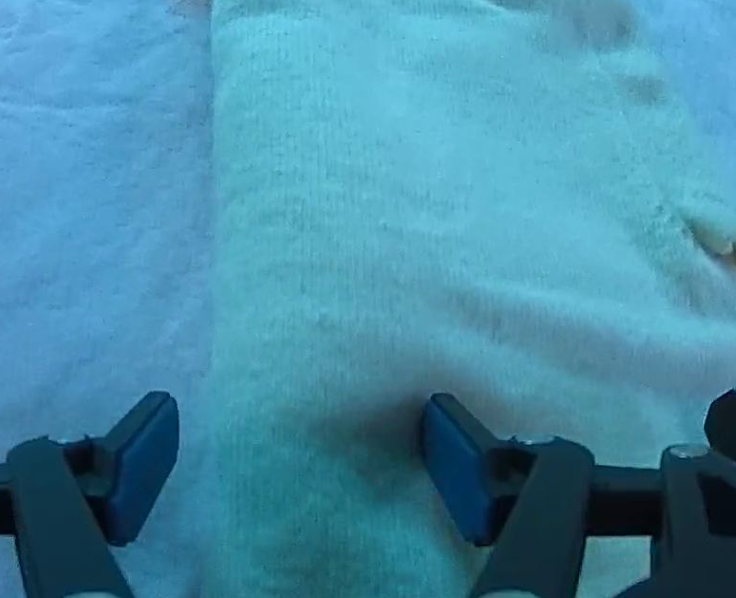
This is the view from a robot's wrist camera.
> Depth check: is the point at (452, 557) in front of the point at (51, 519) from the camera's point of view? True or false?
False.
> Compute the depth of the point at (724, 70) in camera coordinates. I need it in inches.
14.9
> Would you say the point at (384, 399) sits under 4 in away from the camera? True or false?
False.
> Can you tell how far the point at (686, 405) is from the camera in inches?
8.0
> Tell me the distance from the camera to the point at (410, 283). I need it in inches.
7.2
